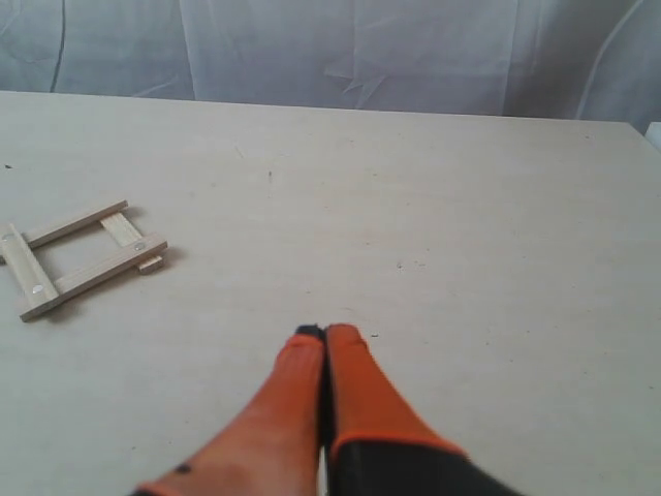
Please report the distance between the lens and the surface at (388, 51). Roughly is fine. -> 72 cm
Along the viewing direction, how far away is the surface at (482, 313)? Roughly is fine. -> 37 cm
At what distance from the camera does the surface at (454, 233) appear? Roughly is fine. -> 45 cm
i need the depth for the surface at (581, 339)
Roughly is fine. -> 35 cm
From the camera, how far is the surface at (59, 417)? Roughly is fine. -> 29 cm
